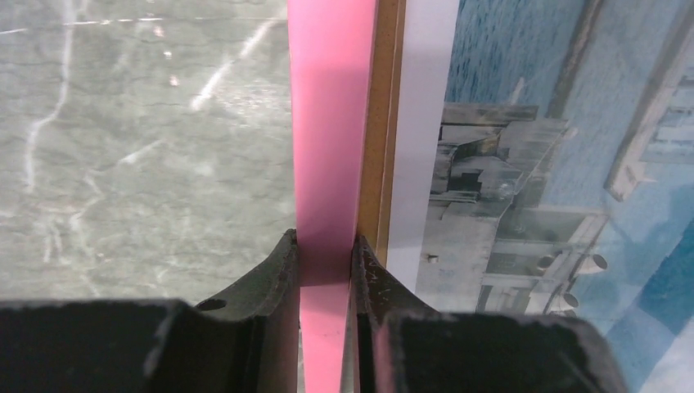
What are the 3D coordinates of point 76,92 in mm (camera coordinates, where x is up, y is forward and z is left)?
(39, 128, 99)

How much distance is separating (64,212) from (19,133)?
0.04 m

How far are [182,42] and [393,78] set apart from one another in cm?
6.8

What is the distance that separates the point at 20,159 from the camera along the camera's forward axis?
15.2 centimetres

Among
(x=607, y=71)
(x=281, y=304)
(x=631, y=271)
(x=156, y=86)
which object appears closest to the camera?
(x=281, y=304)

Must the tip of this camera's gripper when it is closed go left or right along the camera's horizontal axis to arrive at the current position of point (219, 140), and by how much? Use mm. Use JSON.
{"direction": "left", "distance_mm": 42}

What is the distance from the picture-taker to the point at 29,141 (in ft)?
0.48

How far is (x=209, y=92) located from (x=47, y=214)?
0.395 ft

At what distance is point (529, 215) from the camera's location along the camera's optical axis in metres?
0.13

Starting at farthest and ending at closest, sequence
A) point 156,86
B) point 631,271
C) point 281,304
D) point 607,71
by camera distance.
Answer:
point 631,271, point 156,86, point 607,71, point 281,304

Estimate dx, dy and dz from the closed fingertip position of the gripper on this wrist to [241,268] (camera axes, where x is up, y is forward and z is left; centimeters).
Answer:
(-1.8, 2.9, 4.7)

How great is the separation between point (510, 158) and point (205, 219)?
5.05 inches

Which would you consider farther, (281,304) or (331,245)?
(331,245)

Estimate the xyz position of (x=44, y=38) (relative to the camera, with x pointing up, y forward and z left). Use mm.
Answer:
(54, 117, 101)

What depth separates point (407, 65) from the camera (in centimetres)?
10.6

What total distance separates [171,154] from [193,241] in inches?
1.94

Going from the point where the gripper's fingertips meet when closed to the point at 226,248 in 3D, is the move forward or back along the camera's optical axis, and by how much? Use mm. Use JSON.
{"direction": "forward", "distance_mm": 21}

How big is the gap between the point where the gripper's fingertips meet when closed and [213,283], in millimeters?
82

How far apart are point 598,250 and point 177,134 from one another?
0.560 ft

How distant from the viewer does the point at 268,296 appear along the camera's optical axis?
81 millimetres

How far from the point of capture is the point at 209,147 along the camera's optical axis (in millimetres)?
136

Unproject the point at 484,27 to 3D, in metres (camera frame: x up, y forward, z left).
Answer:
(0.048, 0.098, -0.039)

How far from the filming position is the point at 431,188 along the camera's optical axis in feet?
0.43

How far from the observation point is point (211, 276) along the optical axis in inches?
7.30

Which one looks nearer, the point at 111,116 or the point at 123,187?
the point at 111,116

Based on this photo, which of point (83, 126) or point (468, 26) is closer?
point (468, 26)

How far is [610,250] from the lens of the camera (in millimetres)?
138
